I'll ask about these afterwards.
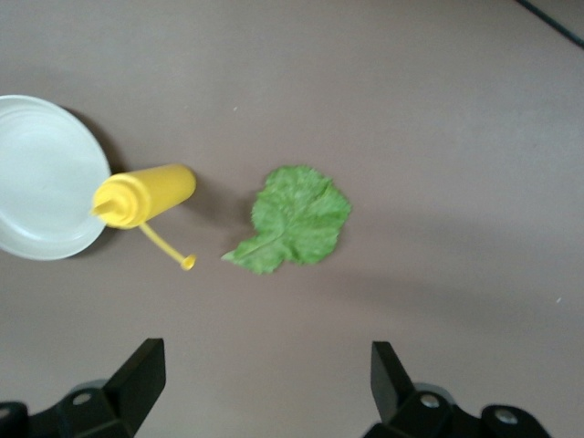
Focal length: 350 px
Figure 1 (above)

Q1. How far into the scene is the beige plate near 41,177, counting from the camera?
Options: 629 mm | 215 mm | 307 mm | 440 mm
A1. 440 mm

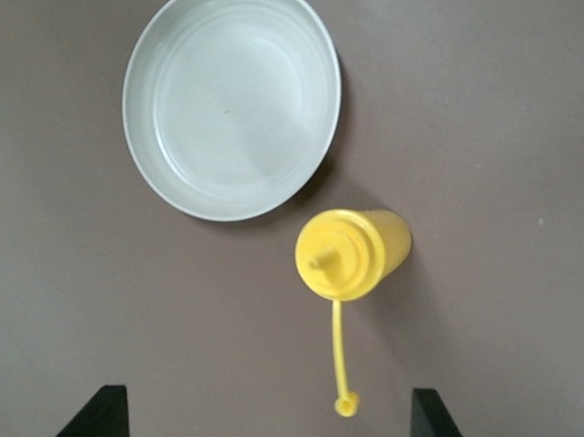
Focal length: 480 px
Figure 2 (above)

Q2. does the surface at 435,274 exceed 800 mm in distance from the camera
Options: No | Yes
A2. No

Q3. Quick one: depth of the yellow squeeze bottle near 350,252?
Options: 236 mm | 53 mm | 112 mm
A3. 236 mm

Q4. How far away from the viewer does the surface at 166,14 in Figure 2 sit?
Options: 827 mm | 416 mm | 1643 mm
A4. 416 mm

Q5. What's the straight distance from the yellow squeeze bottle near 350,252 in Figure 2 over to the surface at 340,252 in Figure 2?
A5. 5 mm

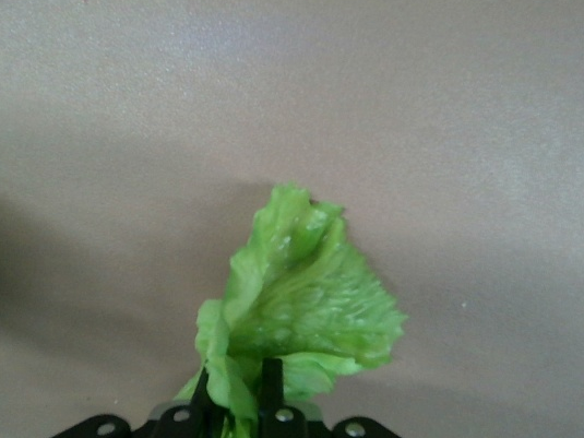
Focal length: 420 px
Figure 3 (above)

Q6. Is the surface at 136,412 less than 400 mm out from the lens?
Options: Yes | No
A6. Yes

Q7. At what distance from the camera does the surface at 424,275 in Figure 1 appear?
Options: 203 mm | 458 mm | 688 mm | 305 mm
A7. 458 mm

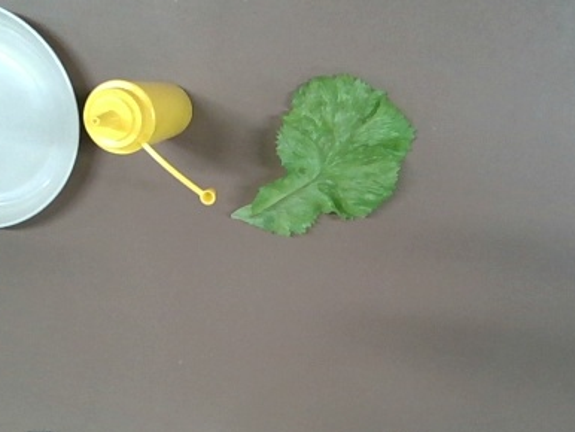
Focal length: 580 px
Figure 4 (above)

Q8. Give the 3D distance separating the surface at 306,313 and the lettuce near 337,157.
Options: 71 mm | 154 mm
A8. 154 mm

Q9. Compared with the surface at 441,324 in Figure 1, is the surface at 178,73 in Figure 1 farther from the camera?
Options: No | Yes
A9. No

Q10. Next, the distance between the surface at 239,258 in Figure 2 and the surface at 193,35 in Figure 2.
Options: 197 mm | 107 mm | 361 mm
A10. 197 mm

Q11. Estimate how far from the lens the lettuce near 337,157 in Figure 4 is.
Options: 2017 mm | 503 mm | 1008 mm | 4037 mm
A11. 503 mm

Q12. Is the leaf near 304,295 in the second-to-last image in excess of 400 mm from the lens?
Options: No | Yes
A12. No

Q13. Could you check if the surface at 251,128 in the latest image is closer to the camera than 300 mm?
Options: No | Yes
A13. No

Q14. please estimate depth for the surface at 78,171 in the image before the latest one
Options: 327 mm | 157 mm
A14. 157 mm

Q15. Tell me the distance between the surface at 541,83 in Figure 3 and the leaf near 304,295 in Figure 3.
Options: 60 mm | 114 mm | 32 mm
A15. 114 mm

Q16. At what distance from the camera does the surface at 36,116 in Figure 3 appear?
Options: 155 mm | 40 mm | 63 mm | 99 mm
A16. 155 mm

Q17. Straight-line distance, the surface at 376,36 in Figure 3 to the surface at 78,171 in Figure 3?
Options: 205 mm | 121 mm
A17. 121 mm

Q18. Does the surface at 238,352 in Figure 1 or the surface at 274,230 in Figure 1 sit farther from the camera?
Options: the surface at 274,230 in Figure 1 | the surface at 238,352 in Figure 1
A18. the surface at 238,352 in Figure 1

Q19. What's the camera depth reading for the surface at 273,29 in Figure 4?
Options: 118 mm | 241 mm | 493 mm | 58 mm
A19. 493 mm

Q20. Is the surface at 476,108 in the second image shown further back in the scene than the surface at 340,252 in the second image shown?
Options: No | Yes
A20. Yes

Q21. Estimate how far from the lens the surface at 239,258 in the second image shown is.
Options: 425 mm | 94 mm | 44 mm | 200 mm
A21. 425 mm

